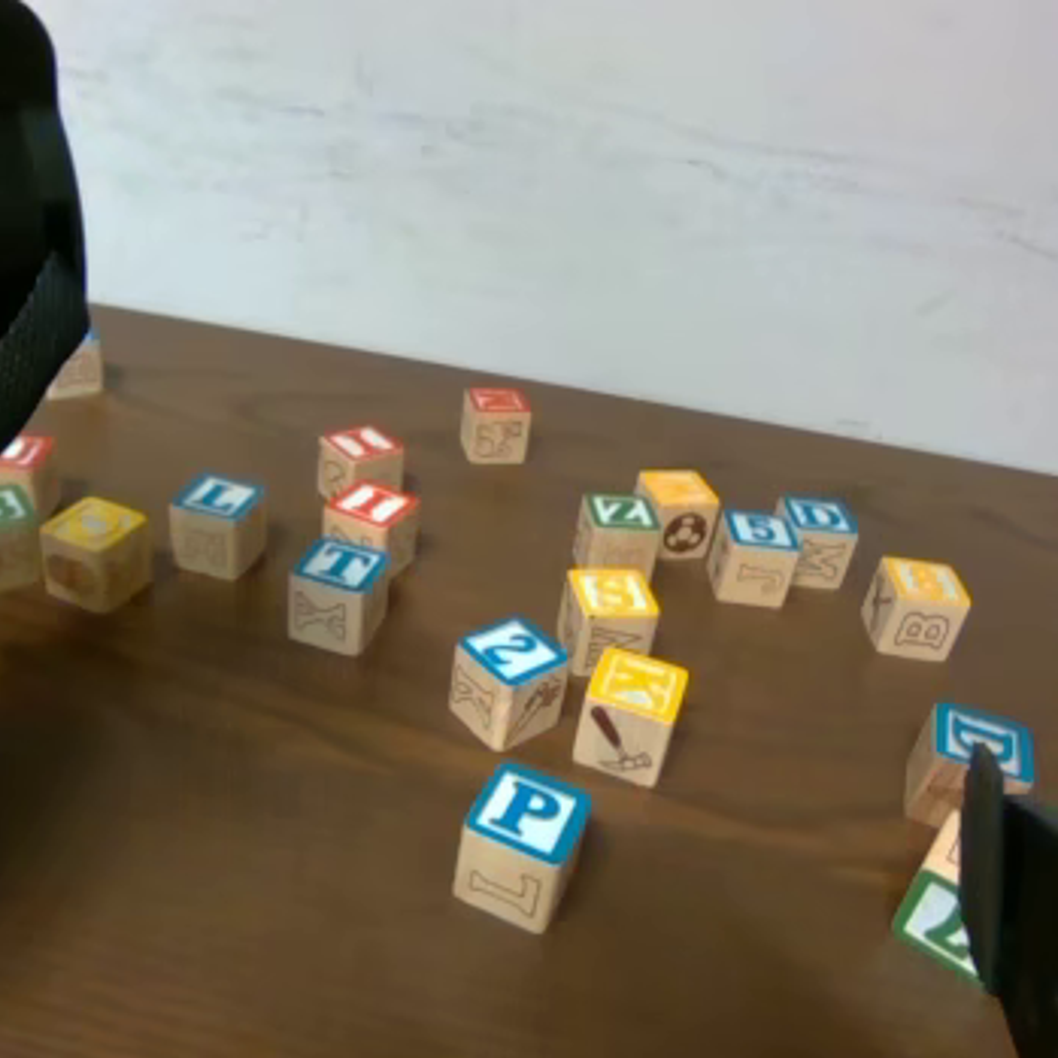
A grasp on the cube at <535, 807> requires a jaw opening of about 0.03 meters.
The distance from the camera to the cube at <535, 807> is 0.28 meters.
